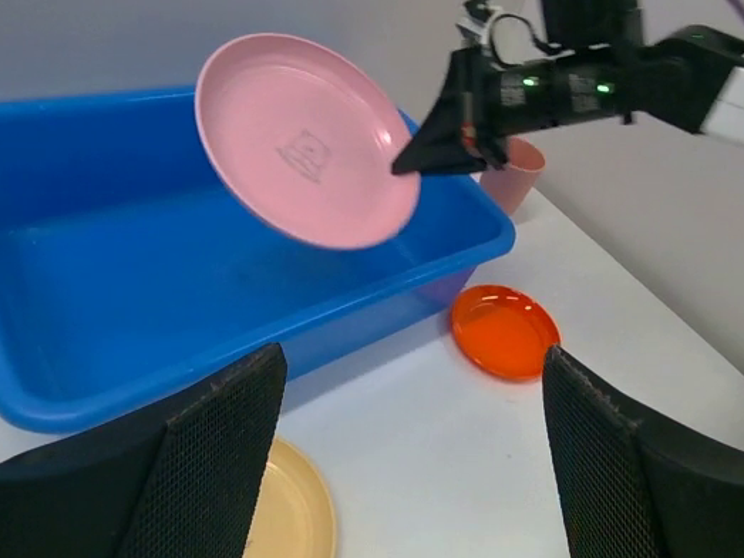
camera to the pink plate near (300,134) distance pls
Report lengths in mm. 468 mm
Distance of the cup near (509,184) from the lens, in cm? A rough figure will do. 80 cm
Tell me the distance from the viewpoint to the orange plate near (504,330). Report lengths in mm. 733 mm
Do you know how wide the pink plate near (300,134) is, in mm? 197 mm
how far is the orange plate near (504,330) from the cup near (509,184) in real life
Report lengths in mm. 218 mm
